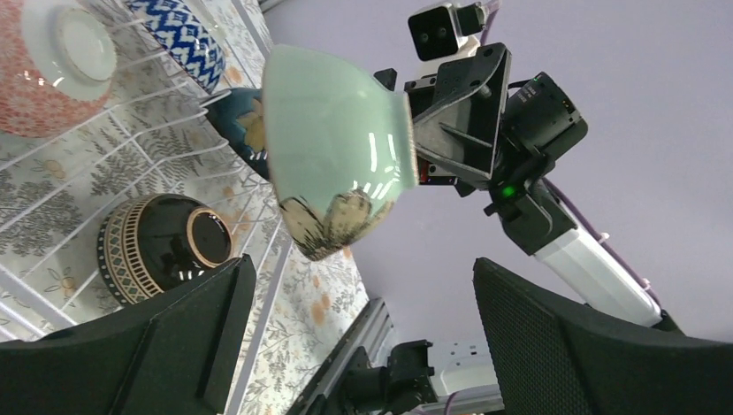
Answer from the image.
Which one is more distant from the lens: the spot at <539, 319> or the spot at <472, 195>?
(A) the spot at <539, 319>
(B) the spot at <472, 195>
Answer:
B
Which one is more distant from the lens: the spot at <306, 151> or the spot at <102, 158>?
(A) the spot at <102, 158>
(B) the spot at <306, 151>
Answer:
A
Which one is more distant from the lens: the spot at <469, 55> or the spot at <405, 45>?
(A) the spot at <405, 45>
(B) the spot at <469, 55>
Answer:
A
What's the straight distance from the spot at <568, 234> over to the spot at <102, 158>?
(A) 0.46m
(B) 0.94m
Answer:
A
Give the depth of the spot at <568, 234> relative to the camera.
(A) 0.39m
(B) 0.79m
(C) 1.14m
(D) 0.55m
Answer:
A
